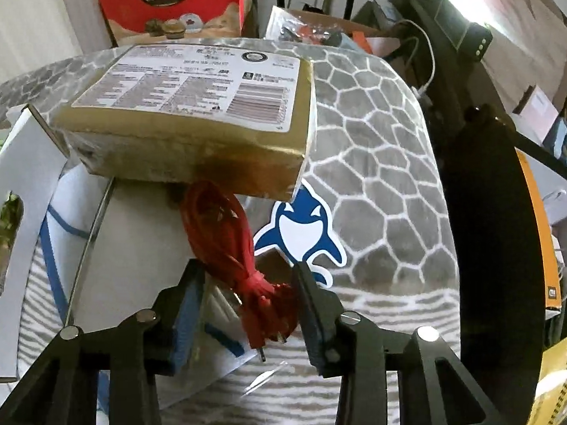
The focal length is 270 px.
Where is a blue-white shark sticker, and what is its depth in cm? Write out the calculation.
Position in the image: (300, 227)
Opposite edges: (271, 212), (346, 259)
Size in pixels = sqrt((346 - 271)**2 + (259 - 212)**2) = 89 px
Real size ~ 5.1 cm
Distance = focal length * real size / size in pixels = 270 * 5.1 / 89 = 15.5 cm
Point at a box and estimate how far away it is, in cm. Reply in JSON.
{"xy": [176, 113], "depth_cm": 11.1}
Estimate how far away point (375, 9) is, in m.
0.660
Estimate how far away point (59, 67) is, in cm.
25.0
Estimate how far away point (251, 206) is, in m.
0.156
